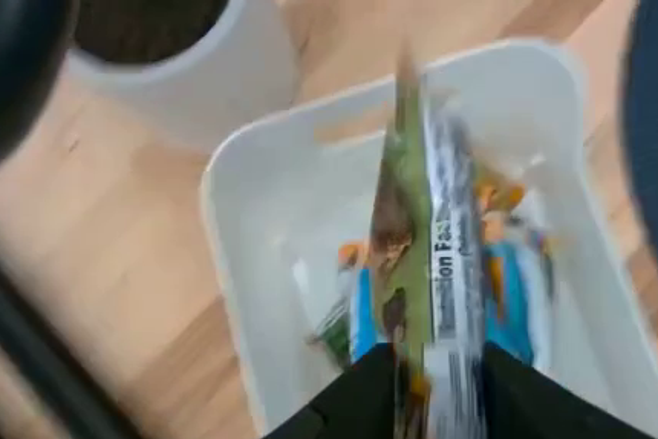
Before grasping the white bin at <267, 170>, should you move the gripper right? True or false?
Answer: False
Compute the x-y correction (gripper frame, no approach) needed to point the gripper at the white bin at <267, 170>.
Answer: Left: 6.1 centimetres, then up: 2.8 centimetres
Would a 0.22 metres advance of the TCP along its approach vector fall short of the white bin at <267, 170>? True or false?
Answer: False
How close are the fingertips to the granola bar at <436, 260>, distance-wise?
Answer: 2.8 centimetres
